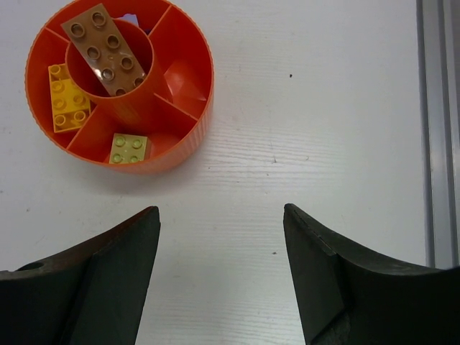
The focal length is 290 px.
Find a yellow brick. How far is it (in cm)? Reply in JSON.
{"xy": [130, 149], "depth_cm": 26.3}
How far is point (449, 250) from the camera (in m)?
0.326
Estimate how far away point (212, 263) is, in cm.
30.1
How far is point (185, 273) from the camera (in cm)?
29.8
